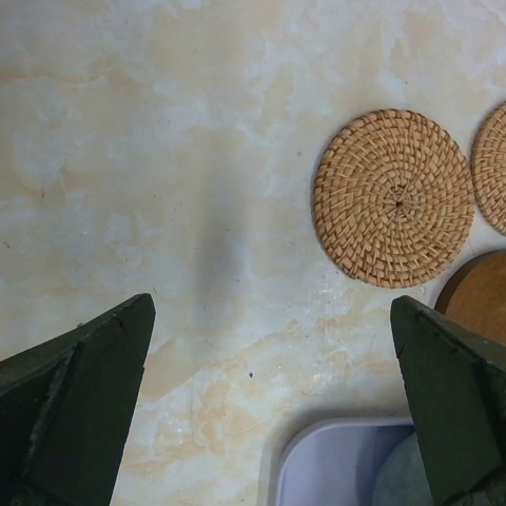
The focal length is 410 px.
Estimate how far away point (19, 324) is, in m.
0.207
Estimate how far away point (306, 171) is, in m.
0.237
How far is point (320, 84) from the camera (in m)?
0.236
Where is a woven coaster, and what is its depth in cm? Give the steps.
Pixel: (392, 185)
Edge pixels: (393, 110), (393, 287)
Apparent size = 287 - 110 = 177 px
Actual size: about 10.6 cm
Depth = focal length * actual size / apparent size = 410 * 10.6 / 177 = 24.6 cm
